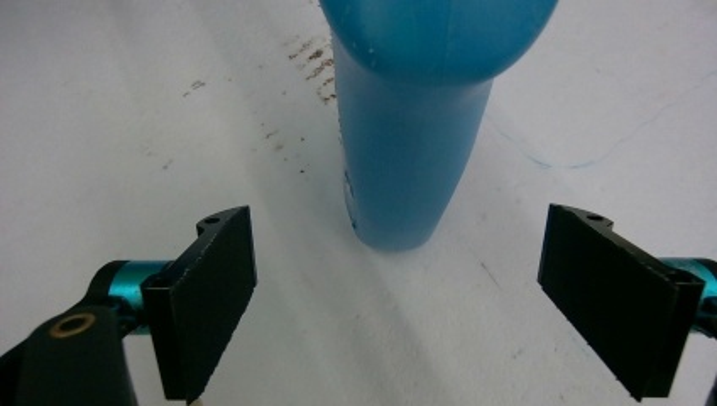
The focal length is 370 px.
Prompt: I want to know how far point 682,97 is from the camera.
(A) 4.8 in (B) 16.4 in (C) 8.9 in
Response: C

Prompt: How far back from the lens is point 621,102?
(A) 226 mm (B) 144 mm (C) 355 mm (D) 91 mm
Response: A

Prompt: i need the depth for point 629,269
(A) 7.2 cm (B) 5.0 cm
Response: A

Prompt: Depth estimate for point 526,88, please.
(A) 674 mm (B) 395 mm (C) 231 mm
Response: C

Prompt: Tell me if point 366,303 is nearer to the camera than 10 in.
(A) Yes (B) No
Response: A

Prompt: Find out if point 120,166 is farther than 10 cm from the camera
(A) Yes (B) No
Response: A

